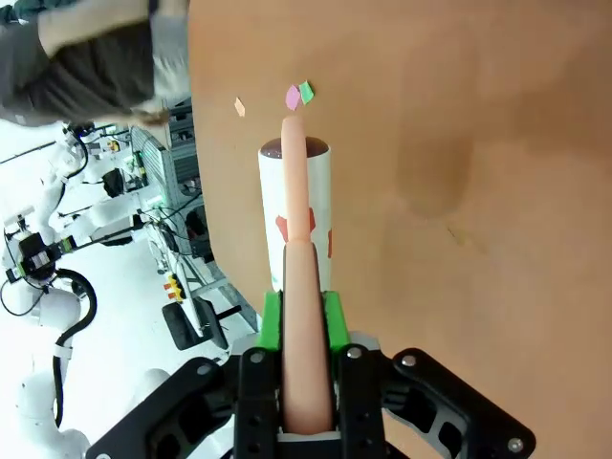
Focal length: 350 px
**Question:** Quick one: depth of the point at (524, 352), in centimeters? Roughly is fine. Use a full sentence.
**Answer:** The point at (524, 352) appears at a camera distance of 21 cm.

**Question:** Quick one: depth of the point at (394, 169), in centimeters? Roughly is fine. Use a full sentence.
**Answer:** The point at (394, 169) appears at a camera distance of 28 cm.

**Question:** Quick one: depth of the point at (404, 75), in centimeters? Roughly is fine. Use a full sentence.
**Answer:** The point at (404, 75) appears at a camera distance of 24 cm.

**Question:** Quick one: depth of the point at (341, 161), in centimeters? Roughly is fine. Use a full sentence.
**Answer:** The point at (341, 161) appears at a camera distance of 33 cm.

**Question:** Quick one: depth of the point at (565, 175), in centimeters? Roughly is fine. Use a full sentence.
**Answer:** The point at (565, 175) appears at a camera distance of 16 cm.

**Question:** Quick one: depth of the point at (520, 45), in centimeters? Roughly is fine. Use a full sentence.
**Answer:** The point at (520, 45) appears at a camera distance of 16 cm.

